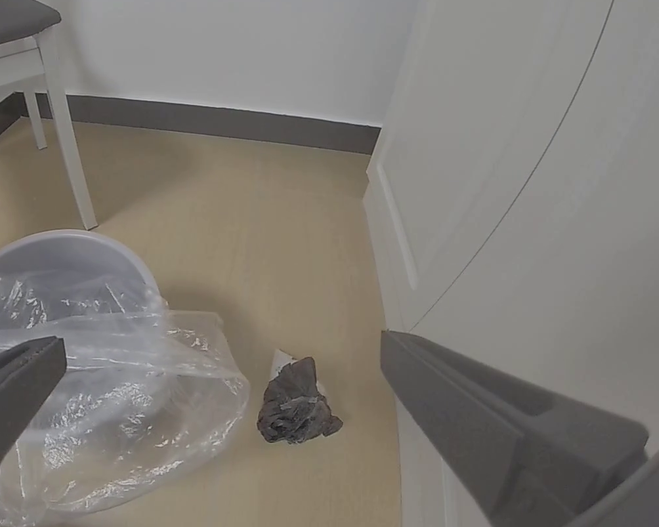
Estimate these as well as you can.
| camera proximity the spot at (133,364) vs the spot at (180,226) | the spot at (133,364) |
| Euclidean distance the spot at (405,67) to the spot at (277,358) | 54 cm |
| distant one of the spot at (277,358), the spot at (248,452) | the spot at (277,358) |
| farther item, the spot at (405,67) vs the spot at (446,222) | the spot at (405,67) |
